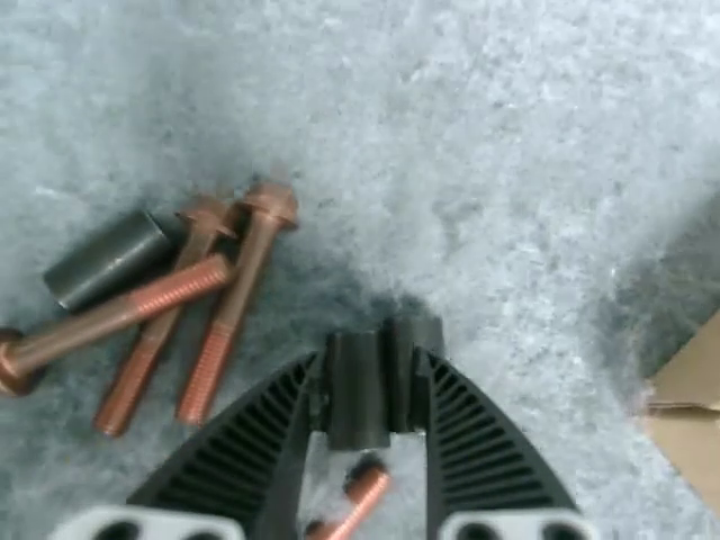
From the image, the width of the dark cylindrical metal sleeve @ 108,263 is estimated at 1.6 centimetres.
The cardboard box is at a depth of 13.7 centimetres.
